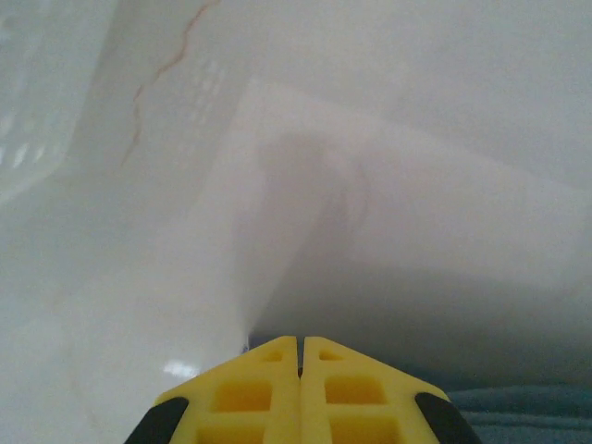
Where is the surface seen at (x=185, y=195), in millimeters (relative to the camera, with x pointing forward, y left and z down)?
(159, 48, -11)

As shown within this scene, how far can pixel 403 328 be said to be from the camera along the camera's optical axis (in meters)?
0.171

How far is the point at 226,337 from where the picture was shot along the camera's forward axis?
17.0 centimetres

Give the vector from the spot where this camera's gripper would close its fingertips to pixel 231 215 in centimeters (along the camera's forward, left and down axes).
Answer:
(6.7, 3.0, -3.8)

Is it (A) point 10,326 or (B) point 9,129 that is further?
(A) point 10,326

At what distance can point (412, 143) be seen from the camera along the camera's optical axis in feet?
0.514

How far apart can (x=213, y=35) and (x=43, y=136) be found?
0.081 metres

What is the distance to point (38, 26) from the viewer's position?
0.137m

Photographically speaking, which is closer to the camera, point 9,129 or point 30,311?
point 9,129

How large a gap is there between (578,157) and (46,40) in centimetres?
22.5

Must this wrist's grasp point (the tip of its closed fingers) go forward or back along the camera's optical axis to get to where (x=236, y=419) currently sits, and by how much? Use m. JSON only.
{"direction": "back", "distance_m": 0.035}

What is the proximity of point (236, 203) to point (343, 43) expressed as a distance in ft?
0.263

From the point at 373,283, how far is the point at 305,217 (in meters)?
0.044

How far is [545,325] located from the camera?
0.564ft

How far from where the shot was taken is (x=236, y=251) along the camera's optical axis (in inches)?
6.44

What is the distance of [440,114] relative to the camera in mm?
155

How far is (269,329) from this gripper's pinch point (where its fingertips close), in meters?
0.080

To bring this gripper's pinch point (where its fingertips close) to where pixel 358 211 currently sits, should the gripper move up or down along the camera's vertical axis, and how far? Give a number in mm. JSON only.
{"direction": "up", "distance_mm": 39}

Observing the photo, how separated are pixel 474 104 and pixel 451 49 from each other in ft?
0.082

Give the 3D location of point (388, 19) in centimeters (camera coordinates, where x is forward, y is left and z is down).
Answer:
(14.8, -3.8, -8.3)

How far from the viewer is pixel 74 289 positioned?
165 mm

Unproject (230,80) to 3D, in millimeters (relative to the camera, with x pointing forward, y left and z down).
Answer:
(151, 27, -59)

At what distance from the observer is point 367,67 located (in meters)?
0.151

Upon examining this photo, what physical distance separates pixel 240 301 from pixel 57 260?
3.31 inches
